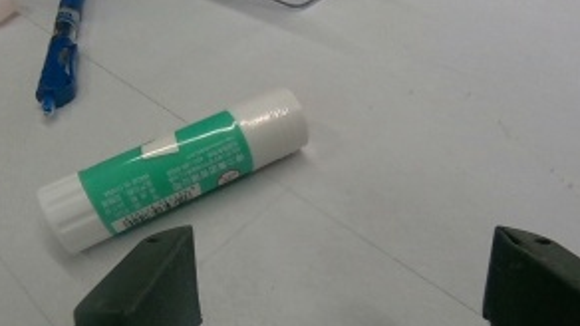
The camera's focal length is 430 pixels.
From where the picture was taken, the glue stick at (x=173, y=167) is about 14.9 cm away.
At full length, the glue stick at (x=173, y=167) measures close to 9.7 cm.
The breadth of the glue stick at (x=173, y=167) is about 2.3 cm.
